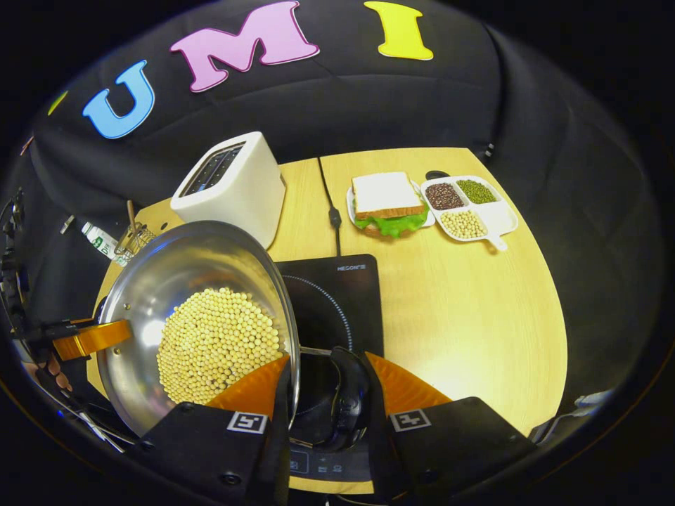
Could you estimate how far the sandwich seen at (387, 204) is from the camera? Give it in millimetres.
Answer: 336
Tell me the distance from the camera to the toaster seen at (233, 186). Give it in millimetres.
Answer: 274
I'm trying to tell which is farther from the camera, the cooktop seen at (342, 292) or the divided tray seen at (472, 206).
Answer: divided tray
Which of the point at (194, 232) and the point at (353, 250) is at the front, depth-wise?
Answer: point at (194, 232)
